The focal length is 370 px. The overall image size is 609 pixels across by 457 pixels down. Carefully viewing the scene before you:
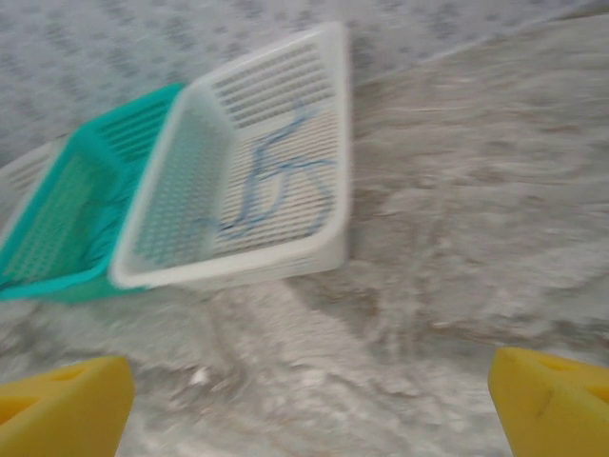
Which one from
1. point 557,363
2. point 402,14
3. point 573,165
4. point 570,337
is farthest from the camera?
point 402,14

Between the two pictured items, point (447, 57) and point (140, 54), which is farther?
point (140, 54)

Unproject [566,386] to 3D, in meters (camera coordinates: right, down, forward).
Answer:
(0.049, 0.029, 0.069)

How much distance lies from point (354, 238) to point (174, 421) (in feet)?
0.873

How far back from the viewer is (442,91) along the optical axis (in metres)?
0.472

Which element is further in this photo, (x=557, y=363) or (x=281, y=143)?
(x=281, y=143)

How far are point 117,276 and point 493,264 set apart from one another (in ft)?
1.182

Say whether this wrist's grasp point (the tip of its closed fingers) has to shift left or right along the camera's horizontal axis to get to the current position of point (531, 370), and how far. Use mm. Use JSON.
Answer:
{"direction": "right", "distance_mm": 47}

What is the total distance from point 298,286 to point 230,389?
0.124m

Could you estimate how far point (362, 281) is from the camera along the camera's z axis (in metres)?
0.373

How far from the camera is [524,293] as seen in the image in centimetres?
30.2

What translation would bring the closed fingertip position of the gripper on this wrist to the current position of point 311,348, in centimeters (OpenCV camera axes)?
(0.5, 8.0, 26.3)

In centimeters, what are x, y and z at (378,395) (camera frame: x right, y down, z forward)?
(6.0, 13.9, 30.8)

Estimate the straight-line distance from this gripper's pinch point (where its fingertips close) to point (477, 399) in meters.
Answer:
0.242

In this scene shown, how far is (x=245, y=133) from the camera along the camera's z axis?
0.595 m

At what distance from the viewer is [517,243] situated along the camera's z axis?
32.7 cm

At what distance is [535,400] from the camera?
77 millimetres

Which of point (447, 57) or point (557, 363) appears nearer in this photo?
point (557, 363)

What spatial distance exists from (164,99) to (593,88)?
0.577 meters

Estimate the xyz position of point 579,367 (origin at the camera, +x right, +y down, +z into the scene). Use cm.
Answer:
(5.7, 2.9, 7.7)

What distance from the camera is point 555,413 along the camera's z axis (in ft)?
0.233

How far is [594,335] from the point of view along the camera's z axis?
26.7cm

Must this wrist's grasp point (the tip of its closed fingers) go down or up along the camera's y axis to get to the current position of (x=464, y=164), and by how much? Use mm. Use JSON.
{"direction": "up", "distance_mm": 105}

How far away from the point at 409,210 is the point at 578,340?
184 mm

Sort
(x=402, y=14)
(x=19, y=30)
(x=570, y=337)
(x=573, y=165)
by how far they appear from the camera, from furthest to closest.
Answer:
(x=19, y=30) → (x=402, y=14) → (x=573, y=165) → (x=570, y=337)

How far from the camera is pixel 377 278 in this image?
0.368 metres

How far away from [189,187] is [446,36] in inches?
16.18
